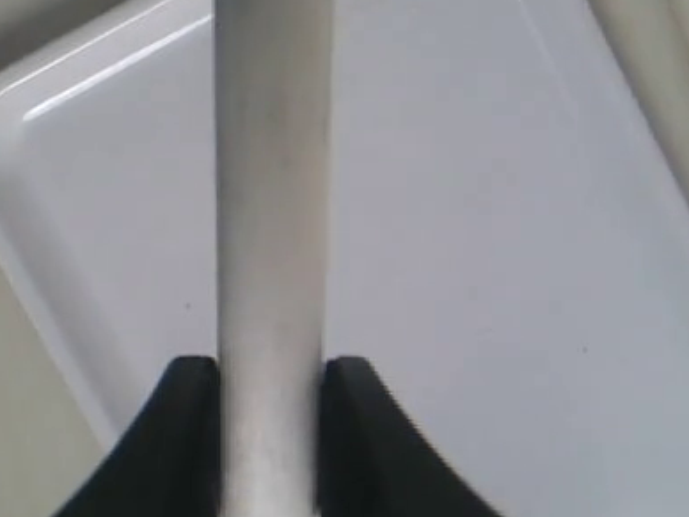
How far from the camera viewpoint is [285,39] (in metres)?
0.101

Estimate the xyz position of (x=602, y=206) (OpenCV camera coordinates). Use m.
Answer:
(0.080, -0.016, 0.282)

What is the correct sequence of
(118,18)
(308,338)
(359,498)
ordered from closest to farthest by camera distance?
(359,498) → (308,338) → (118,18)

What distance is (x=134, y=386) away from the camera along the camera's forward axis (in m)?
0.289

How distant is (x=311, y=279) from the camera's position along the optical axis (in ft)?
0.377

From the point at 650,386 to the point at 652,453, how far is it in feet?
0.074

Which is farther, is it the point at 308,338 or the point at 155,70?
the point at 155,70

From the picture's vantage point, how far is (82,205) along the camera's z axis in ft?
0.906

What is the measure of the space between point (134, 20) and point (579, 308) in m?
0.167

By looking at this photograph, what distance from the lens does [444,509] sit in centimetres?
8.3

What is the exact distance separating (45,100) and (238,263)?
183mm

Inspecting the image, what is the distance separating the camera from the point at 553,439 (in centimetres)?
29.8

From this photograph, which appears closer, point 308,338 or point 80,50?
point 308,338

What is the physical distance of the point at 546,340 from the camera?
11.44 inches

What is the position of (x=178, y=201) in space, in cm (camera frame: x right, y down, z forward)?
(-5.3, -1.8, 27.7)

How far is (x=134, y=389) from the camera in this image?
0.290 metres

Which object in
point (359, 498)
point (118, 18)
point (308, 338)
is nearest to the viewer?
point (359, 498)

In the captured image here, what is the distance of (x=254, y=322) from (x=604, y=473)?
21.9 cm

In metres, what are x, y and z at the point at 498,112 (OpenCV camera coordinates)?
(0.047, -0.045, 0.275)

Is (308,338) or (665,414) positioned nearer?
(308,338)

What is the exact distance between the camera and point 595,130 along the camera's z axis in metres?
0.276

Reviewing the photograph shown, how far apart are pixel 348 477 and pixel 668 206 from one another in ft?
0.709
